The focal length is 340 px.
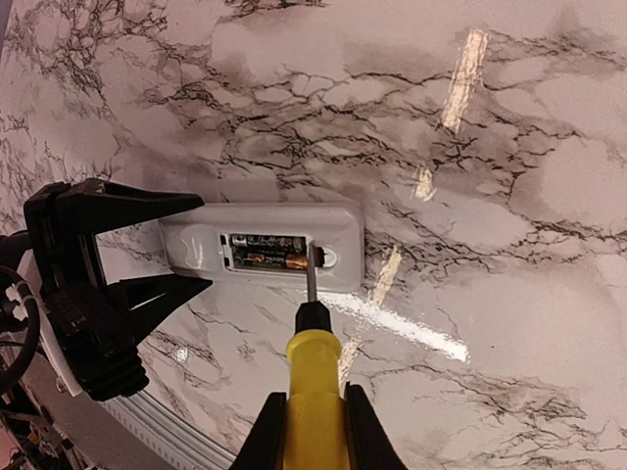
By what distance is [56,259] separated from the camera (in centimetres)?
14.0

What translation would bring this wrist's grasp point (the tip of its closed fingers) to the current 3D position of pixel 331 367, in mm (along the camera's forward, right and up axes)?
(3, 6, 10)

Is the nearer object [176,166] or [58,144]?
[176,166]

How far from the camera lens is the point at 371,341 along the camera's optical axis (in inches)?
7.77

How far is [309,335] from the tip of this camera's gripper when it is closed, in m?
0.022

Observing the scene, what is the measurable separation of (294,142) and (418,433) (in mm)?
211

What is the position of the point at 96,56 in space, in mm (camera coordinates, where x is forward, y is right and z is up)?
(236, -189, 159)

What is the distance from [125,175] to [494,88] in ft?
0.869

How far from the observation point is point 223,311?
23.8 cm

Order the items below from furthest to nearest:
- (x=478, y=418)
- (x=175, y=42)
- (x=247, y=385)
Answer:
(x=247, y=385) > (x=175, y=42) > (x=478, y=418)

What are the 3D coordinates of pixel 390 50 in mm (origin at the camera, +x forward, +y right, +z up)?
(153, 43, 94)

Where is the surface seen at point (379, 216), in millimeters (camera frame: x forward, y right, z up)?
(177, 39, 8)

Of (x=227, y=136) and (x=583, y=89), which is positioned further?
(x=227, y=136)

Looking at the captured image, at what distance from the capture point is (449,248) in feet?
0.547

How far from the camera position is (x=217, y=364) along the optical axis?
25.6 centimetres

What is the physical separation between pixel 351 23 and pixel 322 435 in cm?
18.3

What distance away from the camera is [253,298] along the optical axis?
0.224 metres

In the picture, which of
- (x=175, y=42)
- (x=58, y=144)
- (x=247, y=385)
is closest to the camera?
(x=175, y=42)

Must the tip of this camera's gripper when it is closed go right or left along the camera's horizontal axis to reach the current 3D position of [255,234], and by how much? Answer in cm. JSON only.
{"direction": "left", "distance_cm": 3.0}

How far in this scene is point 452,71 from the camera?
14.4 centimetres

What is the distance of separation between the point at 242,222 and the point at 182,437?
0.963ft

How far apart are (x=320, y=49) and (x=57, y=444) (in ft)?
8.513

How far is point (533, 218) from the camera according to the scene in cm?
14.5

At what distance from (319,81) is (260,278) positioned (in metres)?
0.115

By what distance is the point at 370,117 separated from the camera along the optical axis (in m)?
0.167

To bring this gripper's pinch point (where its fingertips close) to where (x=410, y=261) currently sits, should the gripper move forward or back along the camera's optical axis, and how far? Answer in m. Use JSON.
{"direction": "forward", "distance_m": 0.083}

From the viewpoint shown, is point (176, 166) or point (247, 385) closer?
point (176, 166)
